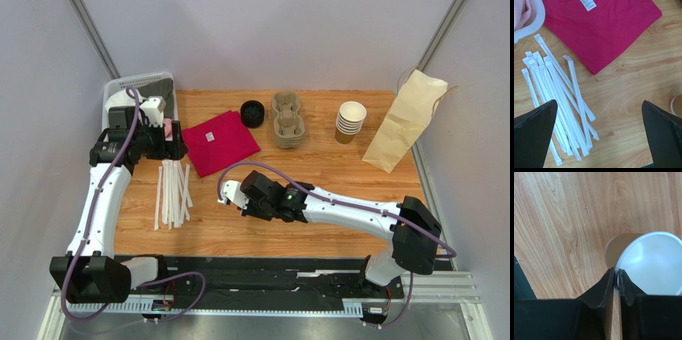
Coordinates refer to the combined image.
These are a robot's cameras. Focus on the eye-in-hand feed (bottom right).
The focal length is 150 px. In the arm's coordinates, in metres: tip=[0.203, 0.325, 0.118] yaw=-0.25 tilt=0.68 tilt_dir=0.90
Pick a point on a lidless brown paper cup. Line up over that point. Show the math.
Lidless brown paper cup: at (654, 263)
Where the gripper would land: (596, 250)
Offset right in the image: about 0.059 m
Offset up in the image: about -0.004 m
Image right, in the arm's axes = (cos(yaw), sin(yaw)) = (cos(-0.25), sin(-0.25)) = (0.969, -0.247)
Image up, in the arm's axes = (-sin(yaw), cos(yaw)) = (0.247, 0.969)
Move = offset right * image right + offset up * image up = 0.059 * (0.969, -0.247) + (-0.004) * (0.247, 0.969) = (0.056, -0.018) m
Goal = tip + move = (0.203, 0.325) + (0.056, -0.018) = (0.259, 0.307) m
Distance to move = sqrt(0.056^2 + (-0.018)^2) = 0.059 m
Lined up to begin with (within 0.02 m)? 0.059 >= 0.02, so no
